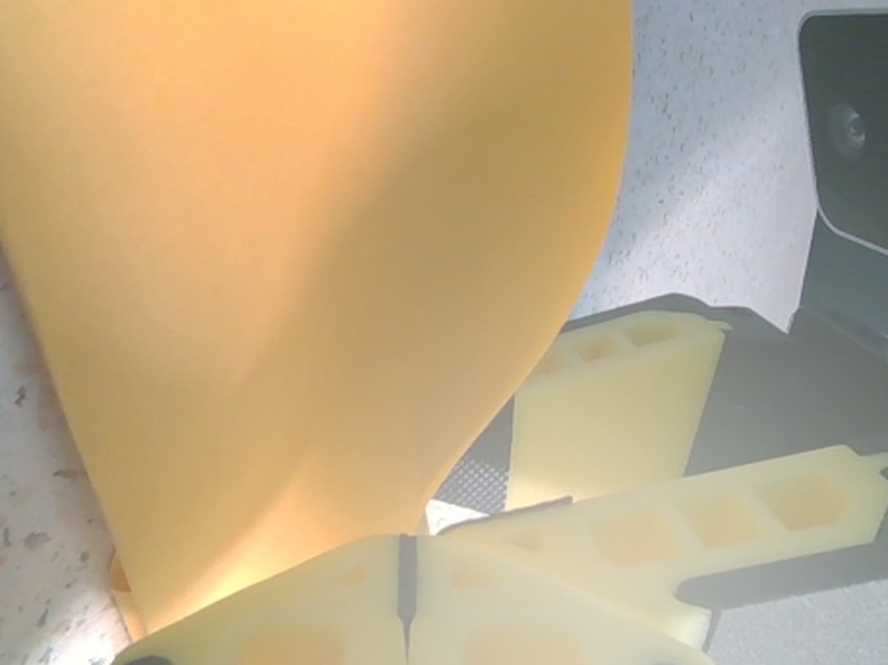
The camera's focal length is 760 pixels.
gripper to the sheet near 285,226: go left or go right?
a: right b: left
b
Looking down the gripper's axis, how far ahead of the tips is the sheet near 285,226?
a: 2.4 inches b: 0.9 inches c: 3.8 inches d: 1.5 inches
b
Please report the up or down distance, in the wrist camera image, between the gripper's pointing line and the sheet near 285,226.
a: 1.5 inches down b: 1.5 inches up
b
